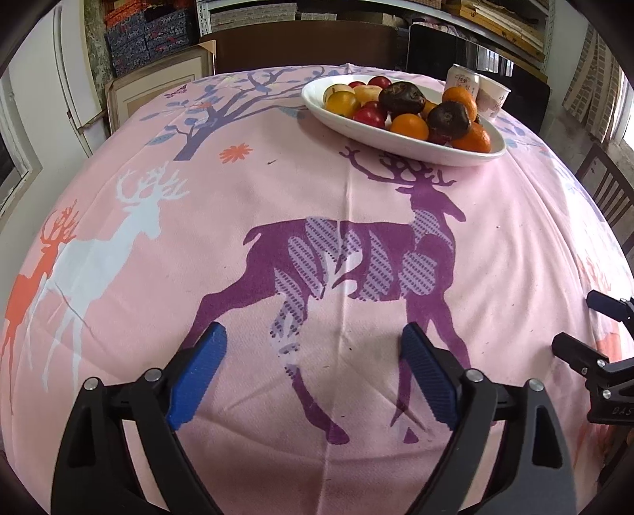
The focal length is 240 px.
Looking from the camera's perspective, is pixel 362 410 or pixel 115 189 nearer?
pixel 362 410

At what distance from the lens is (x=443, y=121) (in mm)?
171

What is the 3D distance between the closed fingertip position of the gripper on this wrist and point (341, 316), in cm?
1.7

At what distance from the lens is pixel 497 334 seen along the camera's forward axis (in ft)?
0.373

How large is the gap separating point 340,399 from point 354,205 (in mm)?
125

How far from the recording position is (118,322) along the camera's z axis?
11.3 centimetres

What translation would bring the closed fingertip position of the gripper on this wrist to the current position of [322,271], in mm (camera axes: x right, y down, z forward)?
(5, -29, 10)

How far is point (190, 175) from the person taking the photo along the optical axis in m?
0.192

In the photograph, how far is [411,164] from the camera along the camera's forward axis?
0.203 meters

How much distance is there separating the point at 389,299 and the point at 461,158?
142 mm

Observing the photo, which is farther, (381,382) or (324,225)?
(324,225)

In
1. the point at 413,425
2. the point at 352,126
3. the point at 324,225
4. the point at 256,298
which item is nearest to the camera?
the point at 413,425

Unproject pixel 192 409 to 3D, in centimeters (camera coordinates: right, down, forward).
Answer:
(-4.5, 5.5, 7.0)

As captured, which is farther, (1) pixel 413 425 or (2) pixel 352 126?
(2) pixel 352 126

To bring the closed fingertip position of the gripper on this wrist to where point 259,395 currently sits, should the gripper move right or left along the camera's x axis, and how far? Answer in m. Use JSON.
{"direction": "left", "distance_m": 0.025}

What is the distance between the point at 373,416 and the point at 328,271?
84 mm

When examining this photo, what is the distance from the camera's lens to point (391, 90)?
0.185 meters

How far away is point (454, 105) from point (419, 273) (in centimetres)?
16.4

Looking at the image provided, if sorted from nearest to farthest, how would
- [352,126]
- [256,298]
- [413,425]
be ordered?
[413,425]
[256,298]
[352,126]

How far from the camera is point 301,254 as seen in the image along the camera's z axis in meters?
0.146

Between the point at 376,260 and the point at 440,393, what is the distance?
0.292 ft

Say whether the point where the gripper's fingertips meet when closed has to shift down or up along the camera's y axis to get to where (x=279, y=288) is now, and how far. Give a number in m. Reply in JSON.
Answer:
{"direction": "up", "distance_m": 0.019}

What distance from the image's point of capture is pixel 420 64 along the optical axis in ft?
2.425

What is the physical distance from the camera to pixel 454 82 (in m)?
0.294

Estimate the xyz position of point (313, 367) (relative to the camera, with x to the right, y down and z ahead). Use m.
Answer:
(0.000, 0.051, 0.110)

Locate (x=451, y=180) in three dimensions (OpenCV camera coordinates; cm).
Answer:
(12.9, -7.6, 19.4)

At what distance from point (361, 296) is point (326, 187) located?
9.1 cm
